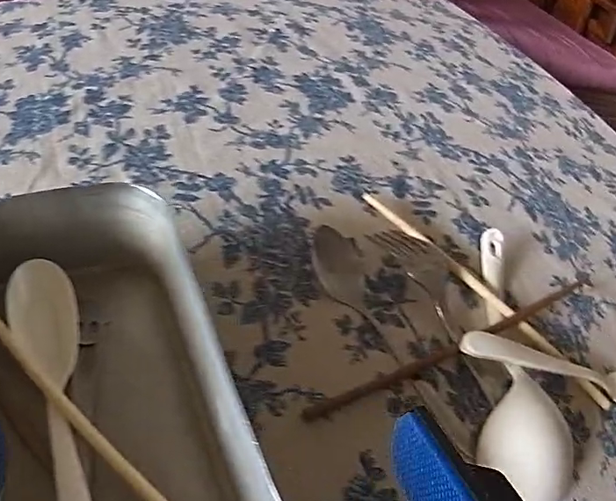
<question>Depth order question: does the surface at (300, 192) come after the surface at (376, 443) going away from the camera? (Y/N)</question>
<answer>Y.</answer>
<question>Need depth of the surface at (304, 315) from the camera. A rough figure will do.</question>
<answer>0.27 metres.</answer>
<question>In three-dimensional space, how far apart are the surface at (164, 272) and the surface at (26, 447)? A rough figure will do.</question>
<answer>0.10 metres.</answer>
